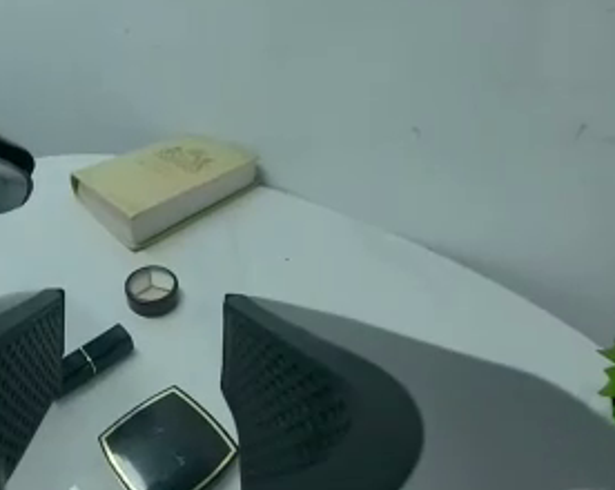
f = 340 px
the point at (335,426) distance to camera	0.07 metres
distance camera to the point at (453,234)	0.41 metres
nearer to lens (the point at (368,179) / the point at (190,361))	The point at (190,361)
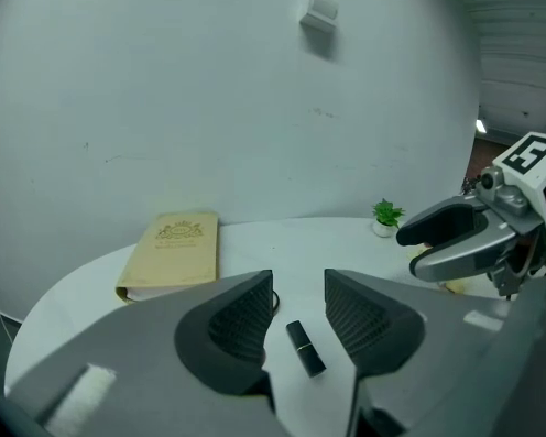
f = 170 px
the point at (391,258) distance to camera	0.35 metres
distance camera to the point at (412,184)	0.66 metres
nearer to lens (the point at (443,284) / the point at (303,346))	The point at (303,346)
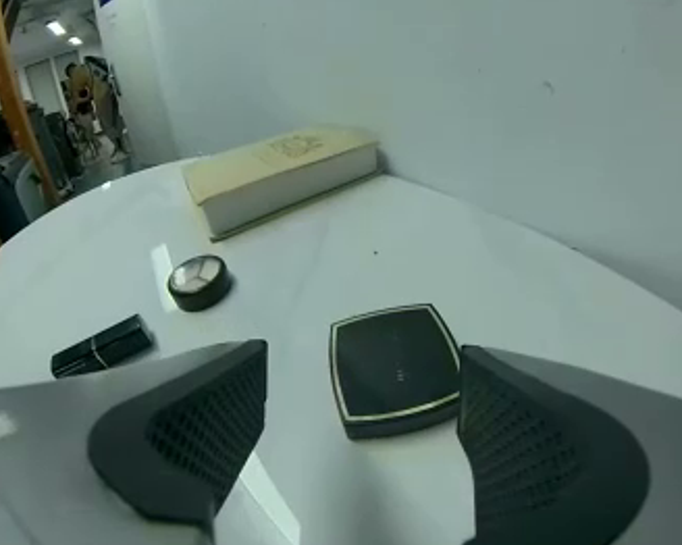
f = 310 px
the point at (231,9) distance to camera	0.53 metres
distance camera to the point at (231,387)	0.08 metres
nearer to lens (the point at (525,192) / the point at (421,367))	The point at (421,367)
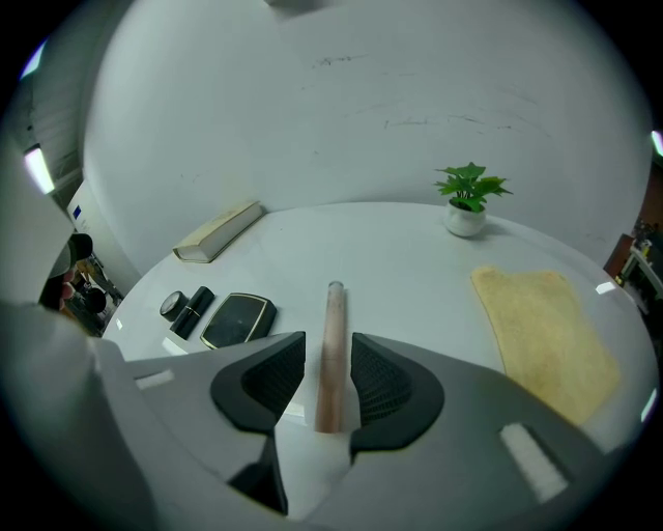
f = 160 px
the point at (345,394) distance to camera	0.09 metres
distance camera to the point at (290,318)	0.15 metres
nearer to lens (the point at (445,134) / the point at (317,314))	The point at (317,314)
